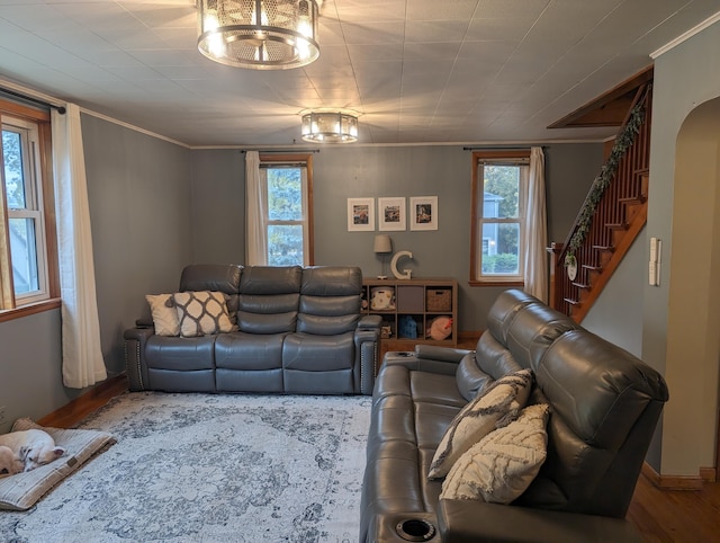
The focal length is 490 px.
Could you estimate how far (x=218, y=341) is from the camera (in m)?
4.15

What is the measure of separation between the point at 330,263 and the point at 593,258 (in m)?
3.24

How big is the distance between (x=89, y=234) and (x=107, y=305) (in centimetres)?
77

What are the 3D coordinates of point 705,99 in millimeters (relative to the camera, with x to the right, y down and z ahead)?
(1627, -807, 2283)

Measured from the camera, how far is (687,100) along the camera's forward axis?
2.40 metres

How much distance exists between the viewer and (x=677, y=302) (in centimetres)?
258

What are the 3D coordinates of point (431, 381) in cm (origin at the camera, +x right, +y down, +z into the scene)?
(46, 71, 314)

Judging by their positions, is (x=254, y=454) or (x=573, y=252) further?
(x=573, y=252)

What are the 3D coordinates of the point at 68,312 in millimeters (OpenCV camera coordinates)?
(-2196, 309, 3652)

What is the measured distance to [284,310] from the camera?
4578 mm

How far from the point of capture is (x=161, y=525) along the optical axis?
2.36 metres

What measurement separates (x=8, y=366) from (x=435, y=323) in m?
4.11

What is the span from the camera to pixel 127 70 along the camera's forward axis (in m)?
2.95

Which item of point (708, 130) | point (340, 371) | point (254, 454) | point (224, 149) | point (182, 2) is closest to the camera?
point (182, 2)

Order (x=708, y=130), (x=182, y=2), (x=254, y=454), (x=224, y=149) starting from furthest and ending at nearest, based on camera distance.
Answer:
(x=224, y=149) → (x=254, y=454) → (x=708, y=130) → (x=182, y=2)

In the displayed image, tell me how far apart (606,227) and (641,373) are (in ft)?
7.76

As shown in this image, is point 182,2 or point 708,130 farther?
point 708,130

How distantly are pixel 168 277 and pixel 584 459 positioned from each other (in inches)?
195

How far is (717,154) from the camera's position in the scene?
8.24 ft

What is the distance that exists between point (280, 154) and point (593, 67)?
3931 millimetres

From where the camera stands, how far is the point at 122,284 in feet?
14.7

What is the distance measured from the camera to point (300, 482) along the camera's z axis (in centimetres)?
275
